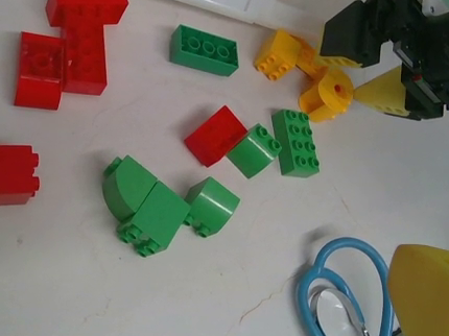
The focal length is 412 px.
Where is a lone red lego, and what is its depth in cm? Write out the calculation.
Location: (1, 174)
Opposite edges: (1, 144), (1, 204)
Size in the image = 204 − 144 = 60 px
Real size ≈ 3.9 cm
Depth = focal length × real size ÷ size in the image = 412 × 3.9 ÷ 60 = 26.8 cm
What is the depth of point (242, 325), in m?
0.313
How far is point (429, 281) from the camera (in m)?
0.079
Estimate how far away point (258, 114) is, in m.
0.412
